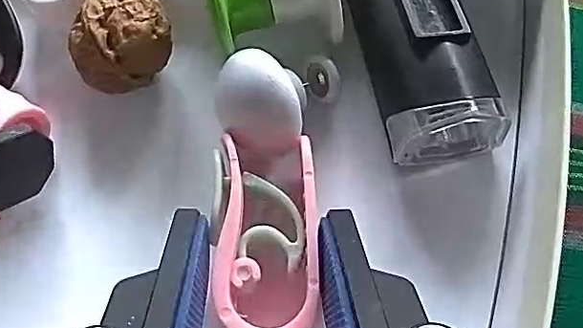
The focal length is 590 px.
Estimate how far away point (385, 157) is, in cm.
14.0
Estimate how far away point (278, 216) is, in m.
0.12
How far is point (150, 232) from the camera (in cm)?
13.7
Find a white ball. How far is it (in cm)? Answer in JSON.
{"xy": [258, 98], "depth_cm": 12.7}
